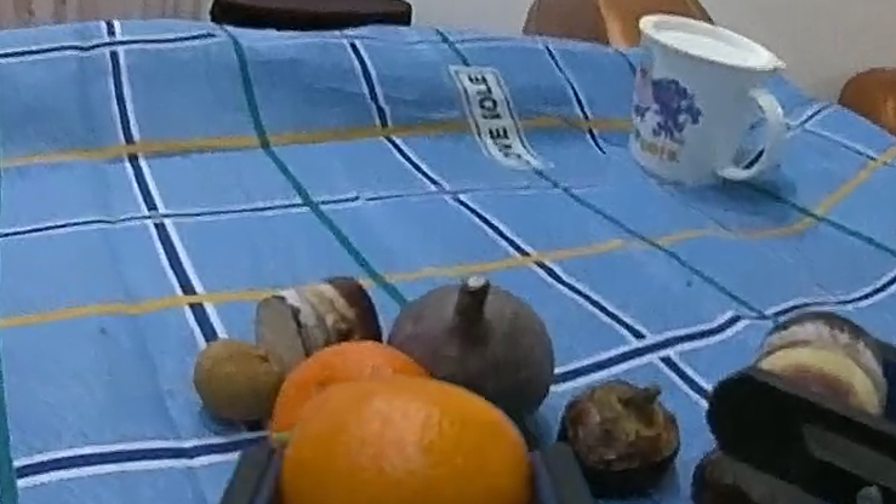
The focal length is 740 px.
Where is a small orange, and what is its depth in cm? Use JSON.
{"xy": [403, 480], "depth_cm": 10.2}
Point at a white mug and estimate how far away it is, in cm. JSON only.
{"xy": [700, 81], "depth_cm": 43.0}
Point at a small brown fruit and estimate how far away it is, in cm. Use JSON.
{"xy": [234, 377], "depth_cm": 21.3}
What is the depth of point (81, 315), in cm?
25.3
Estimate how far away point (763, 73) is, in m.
0.423
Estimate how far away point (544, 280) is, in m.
0.318
